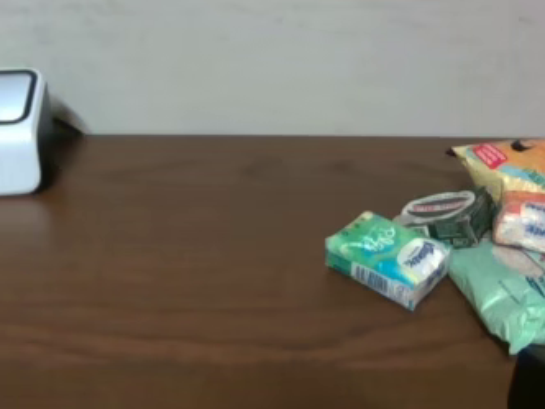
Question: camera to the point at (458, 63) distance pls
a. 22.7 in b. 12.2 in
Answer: a. 22.7 in

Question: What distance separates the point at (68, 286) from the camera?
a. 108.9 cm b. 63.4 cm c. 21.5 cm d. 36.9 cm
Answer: d. 36.9 cm

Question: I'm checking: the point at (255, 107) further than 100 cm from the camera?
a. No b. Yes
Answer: a. No

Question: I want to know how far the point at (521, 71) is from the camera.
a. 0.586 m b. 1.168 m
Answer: a. 0.586 m

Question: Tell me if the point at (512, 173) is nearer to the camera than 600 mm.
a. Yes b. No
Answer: a. Yes

